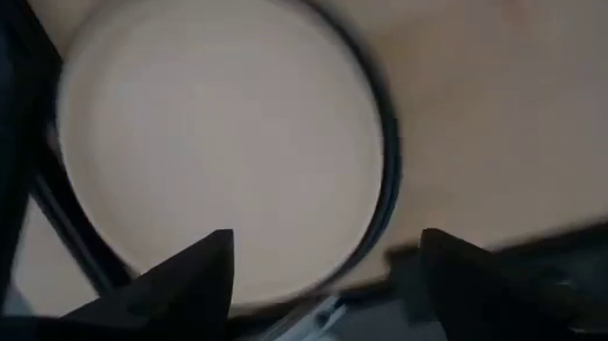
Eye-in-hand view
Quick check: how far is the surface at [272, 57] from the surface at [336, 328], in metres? ~0.203 metres
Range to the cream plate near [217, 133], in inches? It's 9.7 inches away.
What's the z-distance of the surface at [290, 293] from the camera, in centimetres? Roughly 26.2 centimetres.
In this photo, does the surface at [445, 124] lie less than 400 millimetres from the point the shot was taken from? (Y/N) Y
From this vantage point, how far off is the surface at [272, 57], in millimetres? That's 224 millimetres.
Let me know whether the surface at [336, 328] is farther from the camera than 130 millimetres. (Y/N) Y
